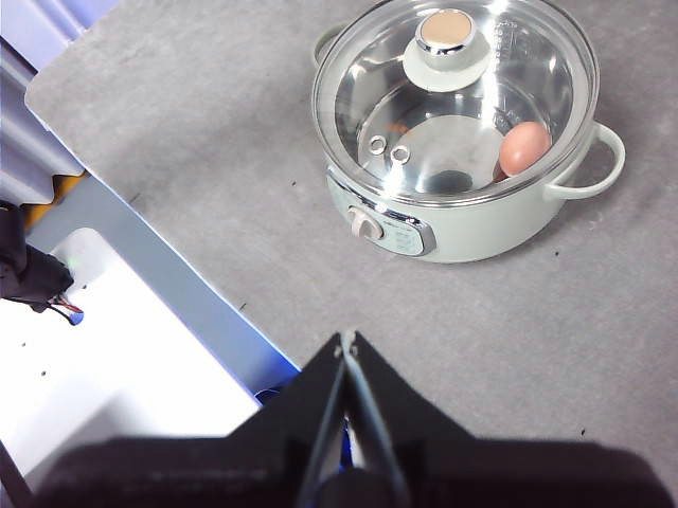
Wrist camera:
Between the point at 577,106 and the point at 449,350, the nearer to the camera turns out to be the point at 577,106.
The point at 291,425 is at a depth of 0.082 metres.
The picture puts the point at 520,266 at a depth of 0.477 metres.
The real-world distance between the point at 574,392 and the point at 577,106 is approximately 0.244 metres.
Looking at the point at 574,392 and the point at 509,192, the one further back is the point at 574,392.
The point at 430,344 sits 0.465 metres from the camera.
The distance of the point at 430,344 from the point at 509,192 is about 0.174 metres.
